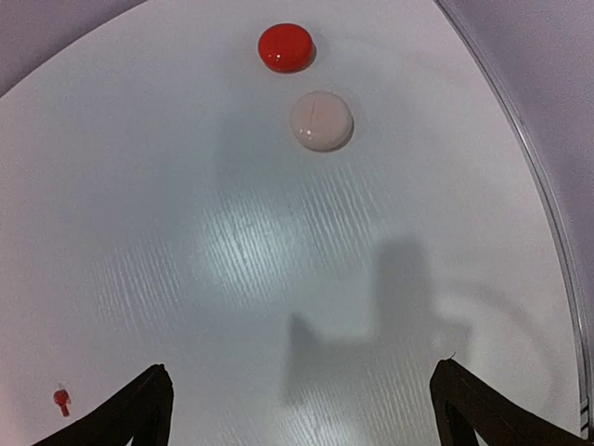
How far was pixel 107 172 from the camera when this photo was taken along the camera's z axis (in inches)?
10.11

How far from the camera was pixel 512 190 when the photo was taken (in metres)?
0.242

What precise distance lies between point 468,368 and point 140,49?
441mm

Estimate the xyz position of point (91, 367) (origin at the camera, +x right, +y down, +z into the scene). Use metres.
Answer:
(-0.198, 0.139, 0.236)

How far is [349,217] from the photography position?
24.5cm

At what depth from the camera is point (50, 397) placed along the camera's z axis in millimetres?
233

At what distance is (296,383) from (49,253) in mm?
269

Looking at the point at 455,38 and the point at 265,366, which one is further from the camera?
the point at 455,38

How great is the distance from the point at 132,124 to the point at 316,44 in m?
0.189

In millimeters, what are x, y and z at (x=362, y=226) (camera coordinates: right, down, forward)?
(50, 3, 244)

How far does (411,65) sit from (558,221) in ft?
0.698

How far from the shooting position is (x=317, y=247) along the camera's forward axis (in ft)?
0.797

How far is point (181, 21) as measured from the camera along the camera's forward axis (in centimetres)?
27.4

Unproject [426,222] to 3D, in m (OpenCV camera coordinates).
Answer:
(0.103, 0.000, 0.242)

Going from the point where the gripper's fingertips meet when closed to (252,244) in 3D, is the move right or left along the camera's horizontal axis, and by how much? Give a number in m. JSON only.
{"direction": "left", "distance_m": 0.037}

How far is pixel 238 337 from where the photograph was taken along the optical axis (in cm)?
23.7

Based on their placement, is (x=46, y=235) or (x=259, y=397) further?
(x=46, y=235)

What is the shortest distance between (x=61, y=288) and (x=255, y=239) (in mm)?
206

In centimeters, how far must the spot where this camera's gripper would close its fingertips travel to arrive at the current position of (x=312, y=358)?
15.0

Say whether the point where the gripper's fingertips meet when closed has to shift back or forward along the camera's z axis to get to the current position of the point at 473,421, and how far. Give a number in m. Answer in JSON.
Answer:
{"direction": "back", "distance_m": 0.029}

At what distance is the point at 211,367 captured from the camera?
23.4 centimetres

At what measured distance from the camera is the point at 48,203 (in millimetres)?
256

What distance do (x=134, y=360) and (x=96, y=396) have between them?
7.0 centimetres

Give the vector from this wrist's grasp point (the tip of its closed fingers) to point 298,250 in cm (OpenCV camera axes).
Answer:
(-0.1, -3.1, 15.0)
